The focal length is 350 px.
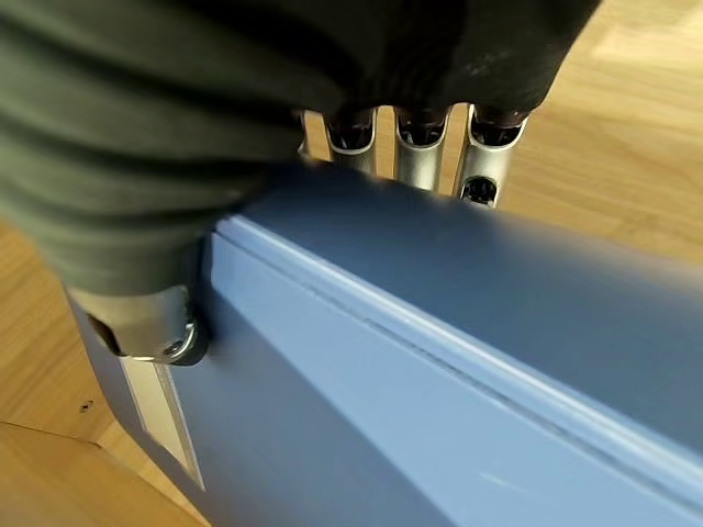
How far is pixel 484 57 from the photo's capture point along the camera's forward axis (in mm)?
71

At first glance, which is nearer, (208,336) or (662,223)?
(208,336)

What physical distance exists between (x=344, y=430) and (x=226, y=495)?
0.337ft

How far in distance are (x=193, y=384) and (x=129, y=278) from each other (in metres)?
0.056

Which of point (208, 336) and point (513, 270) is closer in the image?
point (513, 270)

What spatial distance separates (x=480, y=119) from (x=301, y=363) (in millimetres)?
89

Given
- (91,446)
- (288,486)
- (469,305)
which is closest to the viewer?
(469,305)

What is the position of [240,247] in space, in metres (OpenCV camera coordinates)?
(-0.019, -0.007, 0.072)

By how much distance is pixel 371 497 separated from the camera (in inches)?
3.07

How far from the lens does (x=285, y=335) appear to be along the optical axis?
0.241ft

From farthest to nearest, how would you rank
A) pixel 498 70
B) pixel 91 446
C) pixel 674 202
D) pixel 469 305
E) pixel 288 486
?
pixel 91 446, pixel 674 202, pixel 288 486, pixel 498 70, pixel 469 305

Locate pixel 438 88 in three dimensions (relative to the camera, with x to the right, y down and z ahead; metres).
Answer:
(0.024, -0.043, 0.078)

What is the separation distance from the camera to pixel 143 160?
0.184ft

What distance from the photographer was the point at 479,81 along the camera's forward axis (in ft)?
0.254

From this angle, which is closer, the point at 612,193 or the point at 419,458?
the point at 419,458

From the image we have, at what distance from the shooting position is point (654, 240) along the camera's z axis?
0.285 meters

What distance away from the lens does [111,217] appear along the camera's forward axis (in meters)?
0.062

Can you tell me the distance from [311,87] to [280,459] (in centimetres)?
9.6

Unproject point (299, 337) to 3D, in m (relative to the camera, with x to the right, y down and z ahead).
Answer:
(-0.007, 0.012, 0.071)

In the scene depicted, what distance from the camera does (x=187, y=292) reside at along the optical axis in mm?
83

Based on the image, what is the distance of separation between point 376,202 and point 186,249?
0.043 metres

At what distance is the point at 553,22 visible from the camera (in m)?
0.065

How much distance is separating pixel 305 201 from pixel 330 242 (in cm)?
1.7
